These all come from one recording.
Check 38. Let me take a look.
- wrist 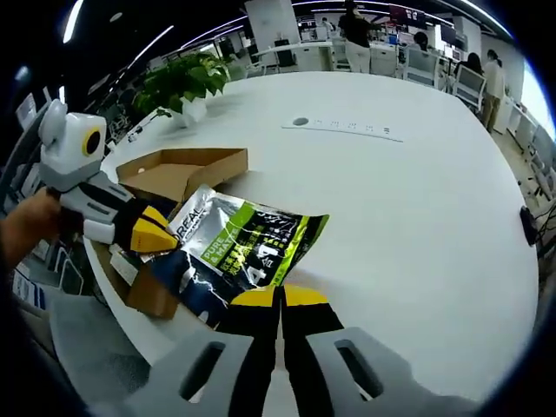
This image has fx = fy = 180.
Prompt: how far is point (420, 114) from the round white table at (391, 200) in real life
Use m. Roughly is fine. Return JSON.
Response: {"value_m": 0.38}

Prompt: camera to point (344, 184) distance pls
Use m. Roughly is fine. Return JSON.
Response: {"value_m": 0.28}

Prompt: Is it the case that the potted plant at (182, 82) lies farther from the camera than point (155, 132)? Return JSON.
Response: {"value": false}

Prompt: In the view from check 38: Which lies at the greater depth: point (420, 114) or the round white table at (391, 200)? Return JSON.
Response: {"value": "point (420, 114)"}

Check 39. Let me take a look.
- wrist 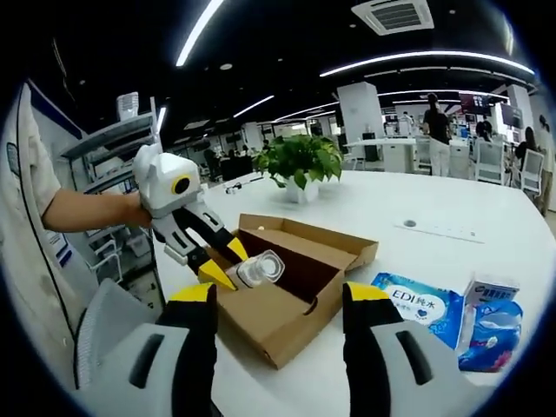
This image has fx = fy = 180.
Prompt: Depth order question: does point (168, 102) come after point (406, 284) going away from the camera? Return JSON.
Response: {"value": true}

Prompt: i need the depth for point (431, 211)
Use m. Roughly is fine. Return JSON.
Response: {"value_m": 0.44}

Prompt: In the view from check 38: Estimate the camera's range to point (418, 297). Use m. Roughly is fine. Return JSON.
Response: {"value_m": 0.15}

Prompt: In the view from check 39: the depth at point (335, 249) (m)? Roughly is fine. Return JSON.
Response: {"value_m": 0.39}

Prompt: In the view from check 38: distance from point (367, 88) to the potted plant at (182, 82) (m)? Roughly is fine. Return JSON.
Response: {"value_m": 0.65}

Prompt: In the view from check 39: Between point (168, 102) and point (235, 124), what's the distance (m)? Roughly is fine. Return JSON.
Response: {"value_m": 2.82}

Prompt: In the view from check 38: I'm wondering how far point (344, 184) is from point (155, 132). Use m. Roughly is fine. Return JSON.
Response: {"value_m": 0.95}

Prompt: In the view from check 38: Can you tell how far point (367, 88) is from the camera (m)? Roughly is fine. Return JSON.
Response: {"value_m": 0.52}

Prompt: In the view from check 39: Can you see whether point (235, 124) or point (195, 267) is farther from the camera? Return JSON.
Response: {"value": "point (235, 124)"}

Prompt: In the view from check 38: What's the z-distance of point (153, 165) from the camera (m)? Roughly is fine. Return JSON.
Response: {"value_m": 0.41}

